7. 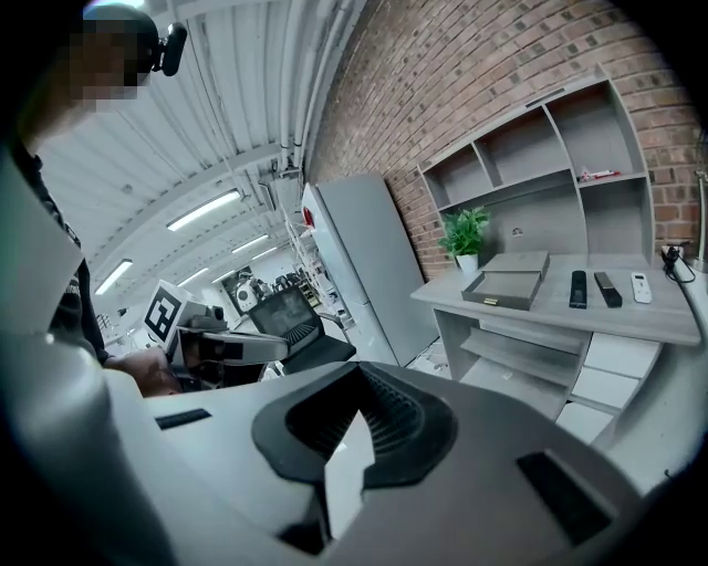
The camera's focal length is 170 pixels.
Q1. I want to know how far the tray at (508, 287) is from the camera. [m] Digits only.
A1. 0.5

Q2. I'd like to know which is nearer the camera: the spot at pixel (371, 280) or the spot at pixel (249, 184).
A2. spot at pixel (371, 280)

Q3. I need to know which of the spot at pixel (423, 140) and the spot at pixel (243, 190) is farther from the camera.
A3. spot at pixel (243, 190)

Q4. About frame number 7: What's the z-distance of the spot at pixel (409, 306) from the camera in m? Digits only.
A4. 1.2

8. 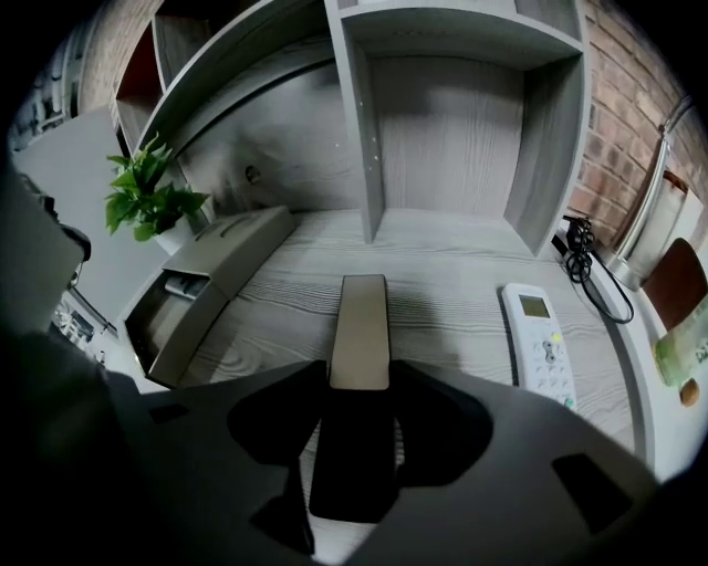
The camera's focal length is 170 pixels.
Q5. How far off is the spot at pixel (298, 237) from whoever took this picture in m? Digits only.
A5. 0.3

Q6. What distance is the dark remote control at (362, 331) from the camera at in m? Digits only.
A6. 0.1

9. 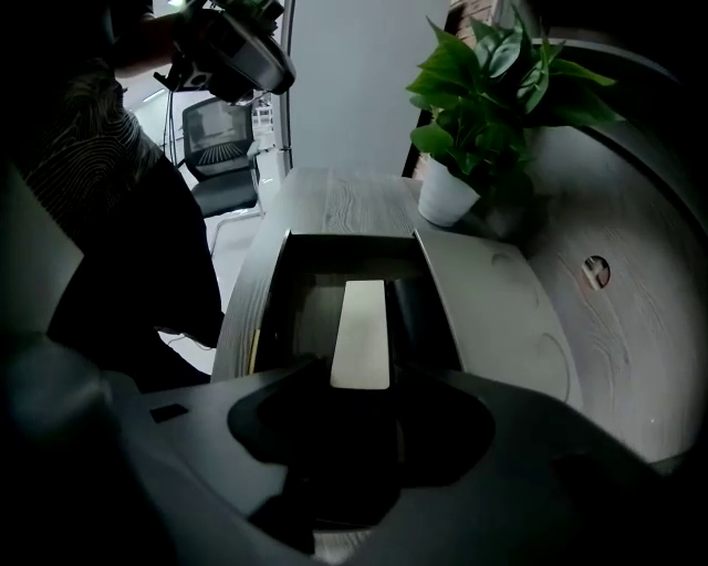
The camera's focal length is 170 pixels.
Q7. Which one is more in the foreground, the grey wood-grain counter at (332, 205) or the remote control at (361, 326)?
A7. remote control

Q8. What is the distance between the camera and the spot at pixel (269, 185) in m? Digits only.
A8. 1.6

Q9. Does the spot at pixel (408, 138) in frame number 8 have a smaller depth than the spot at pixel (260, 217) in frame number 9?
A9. yes

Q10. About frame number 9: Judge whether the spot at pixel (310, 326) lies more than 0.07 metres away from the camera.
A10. yes

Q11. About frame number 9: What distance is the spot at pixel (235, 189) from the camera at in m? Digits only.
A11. 0.8

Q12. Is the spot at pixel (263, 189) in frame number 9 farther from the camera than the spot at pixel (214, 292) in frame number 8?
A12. yes

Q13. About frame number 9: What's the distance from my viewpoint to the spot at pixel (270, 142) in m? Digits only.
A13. 2.3

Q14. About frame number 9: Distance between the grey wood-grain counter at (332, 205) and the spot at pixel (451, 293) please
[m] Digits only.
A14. 0.2

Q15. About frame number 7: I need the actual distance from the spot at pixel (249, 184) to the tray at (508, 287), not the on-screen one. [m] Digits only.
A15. 3.6

